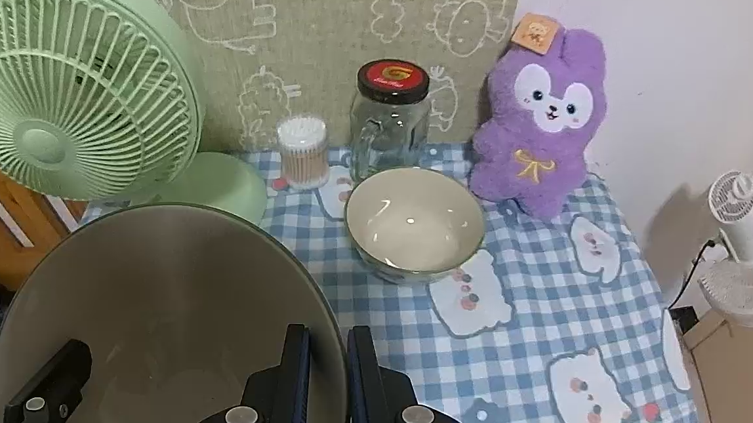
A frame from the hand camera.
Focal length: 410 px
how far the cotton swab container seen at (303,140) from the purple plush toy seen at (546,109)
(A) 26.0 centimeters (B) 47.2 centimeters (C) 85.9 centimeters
A
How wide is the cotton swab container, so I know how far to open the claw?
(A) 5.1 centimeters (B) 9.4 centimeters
A
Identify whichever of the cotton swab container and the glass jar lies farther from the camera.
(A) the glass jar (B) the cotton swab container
B
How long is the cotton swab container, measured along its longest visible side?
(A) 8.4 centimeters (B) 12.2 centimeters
A
